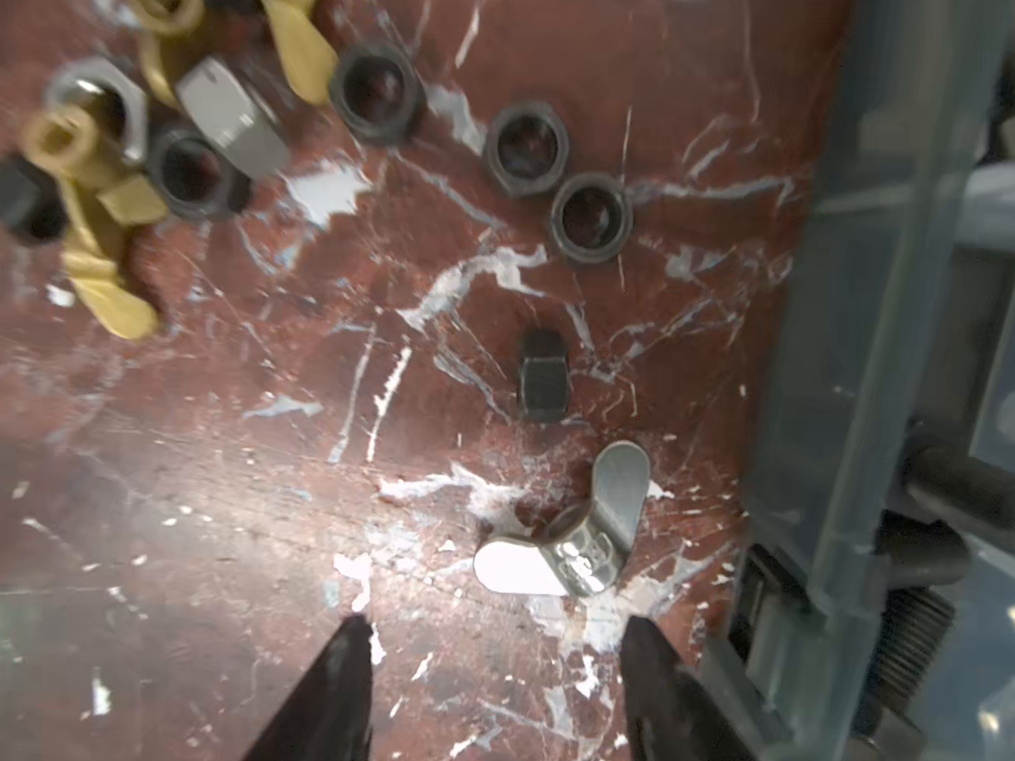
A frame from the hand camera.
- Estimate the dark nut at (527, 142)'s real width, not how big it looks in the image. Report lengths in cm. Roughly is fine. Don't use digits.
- two centimetres
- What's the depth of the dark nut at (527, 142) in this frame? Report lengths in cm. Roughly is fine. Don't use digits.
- fourteen centimetres
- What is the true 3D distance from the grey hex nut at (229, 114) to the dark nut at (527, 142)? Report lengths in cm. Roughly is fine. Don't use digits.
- seven centimetres
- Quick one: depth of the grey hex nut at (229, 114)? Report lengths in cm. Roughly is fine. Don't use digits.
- eleven centimetres
